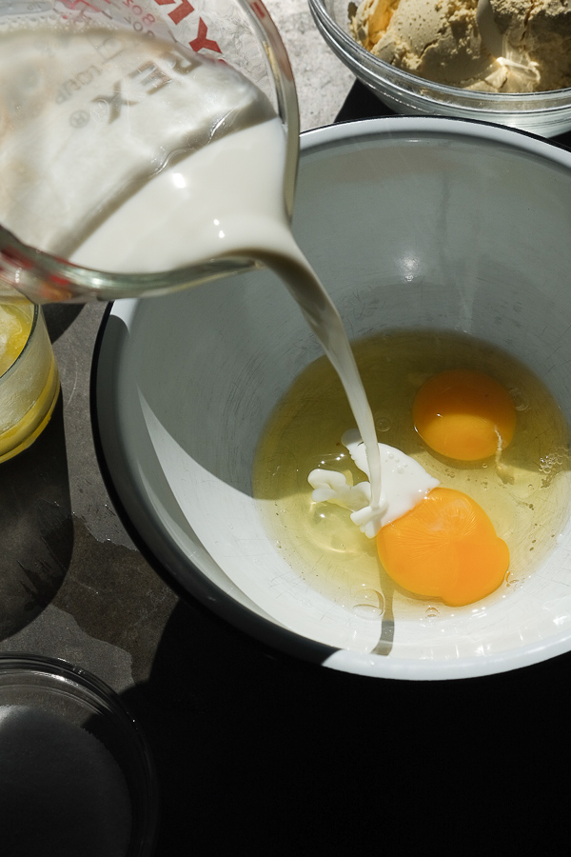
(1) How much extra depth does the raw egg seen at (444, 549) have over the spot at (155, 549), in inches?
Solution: roughly 3.7 inches
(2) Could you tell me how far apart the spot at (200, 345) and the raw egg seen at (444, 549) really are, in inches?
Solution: roughly 4.3 inches
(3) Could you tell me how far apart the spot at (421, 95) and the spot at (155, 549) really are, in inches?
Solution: roughly 7.6 inches
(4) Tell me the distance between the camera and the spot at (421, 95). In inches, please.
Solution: roughly 16.2 inches
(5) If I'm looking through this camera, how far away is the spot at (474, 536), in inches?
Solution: roughly 16.2 inches
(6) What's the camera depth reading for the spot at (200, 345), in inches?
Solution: roughly 15.2 inches
